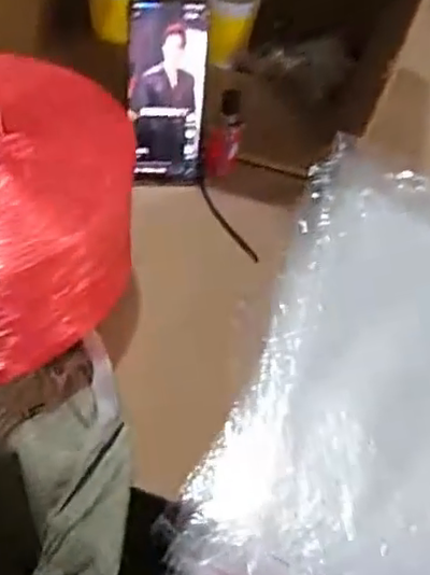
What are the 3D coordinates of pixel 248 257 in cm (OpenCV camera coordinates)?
(2.9, -2.5, 66.0)

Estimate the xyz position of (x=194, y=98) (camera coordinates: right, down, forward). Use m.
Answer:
(-0.025, -0.180, 0.692)

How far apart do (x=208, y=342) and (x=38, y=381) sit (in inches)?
6.77

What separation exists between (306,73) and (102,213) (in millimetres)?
387

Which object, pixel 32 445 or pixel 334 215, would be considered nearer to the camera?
pixel 32 445

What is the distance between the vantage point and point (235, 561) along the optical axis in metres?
0.419

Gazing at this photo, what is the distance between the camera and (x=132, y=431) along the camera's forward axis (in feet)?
2.037

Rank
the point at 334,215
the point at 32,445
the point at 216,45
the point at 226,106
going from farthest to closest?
1. the point at 216,45
2. the point at 226,106
3. the point at 334,215
4. the point at 32,445

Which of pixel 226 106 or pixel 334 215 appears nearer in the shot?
pixel 334 215

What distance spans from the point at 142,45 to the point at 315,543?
1.557 feet

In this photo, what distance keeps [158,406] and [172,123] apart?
0.284 meters

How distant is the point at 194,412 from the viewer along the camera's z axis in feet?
2.022

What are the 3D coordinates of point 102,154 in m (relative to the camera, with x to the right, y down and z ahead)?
(-0.088, -0.098, 0.521)

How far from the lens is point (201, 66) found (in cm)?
68.0

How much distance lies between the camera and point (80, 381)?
52.2cm

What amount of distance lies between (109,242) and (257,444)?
199 millimetres

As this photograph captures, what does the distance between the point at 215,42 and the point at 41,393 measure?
0.502 m

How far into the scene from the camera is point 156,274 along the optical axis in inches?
25.12

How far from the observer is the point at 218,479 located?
1.533ft

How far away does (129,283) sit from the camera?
1.929 feet

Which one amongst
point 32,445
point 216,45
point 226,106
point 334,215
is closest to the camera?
point 32,445

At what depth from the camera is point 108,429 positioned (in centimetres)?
47.3

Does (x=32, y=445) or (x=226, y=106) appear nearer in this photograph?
(x=32, y=445)
